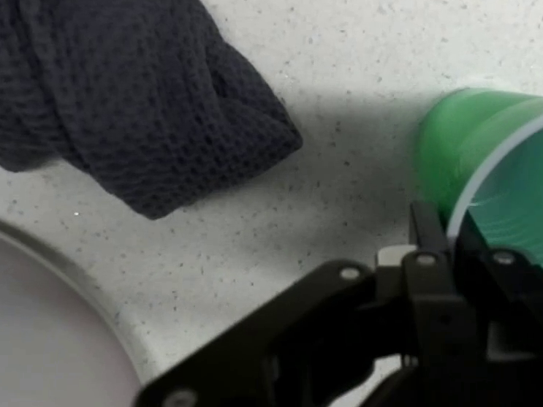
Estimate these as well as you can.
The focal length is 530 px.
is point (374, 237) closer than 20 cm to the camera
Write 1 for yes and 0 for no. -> 0
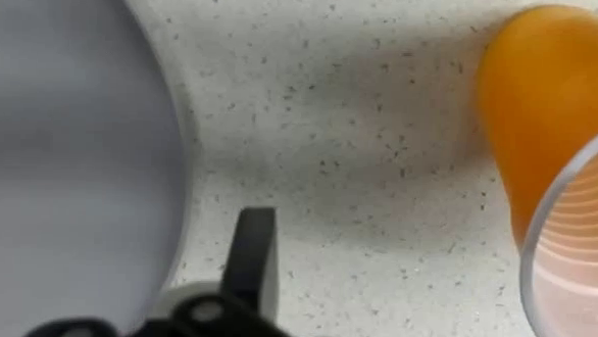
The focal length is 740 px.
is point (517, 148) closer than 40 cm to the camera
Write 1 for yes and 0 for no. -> 1
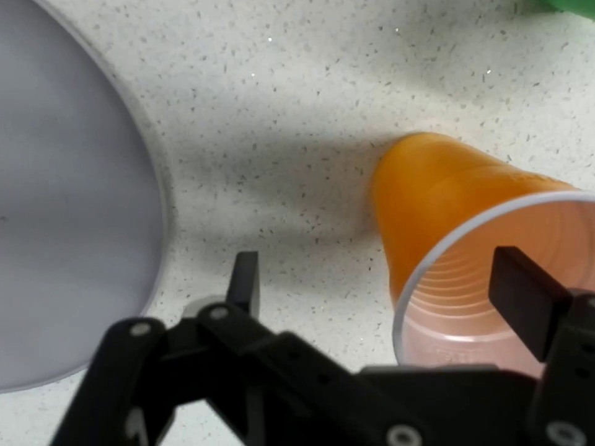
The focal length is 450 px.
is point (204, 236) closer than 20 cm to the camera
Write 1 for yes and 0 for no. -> 0
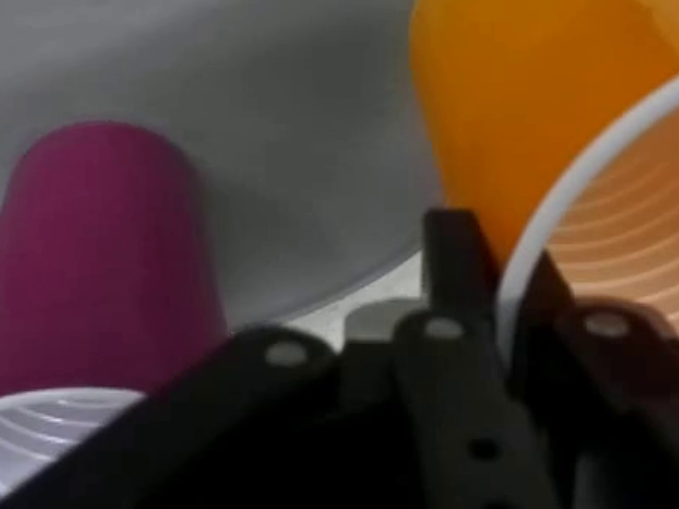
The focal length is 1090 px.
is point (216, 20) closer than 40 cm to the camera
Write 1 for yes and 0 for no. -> 1
